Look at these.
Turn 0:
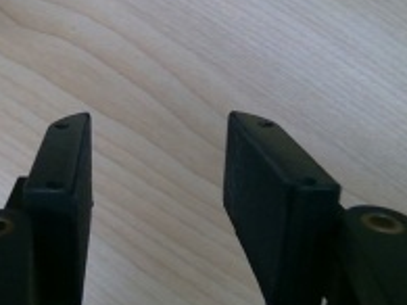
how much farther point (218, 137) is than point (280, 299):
0.11 m
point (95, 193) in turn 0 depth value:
0.19 m
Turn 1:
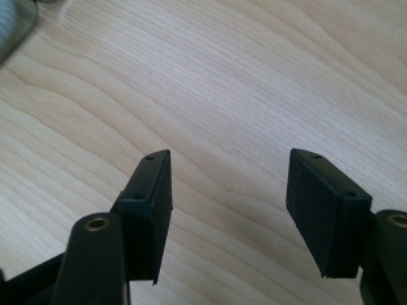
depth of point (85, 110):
0.16 m
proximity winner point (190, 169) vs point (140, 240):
point (140, 240)
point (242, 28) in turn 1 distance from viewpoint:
0.17 m
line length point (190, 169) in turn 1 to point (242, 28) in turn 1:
0.09 m
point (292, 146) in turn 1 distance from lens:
0.15 m
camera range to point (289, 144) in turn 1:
0.15 m
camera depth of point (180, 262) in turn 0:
0.19 m
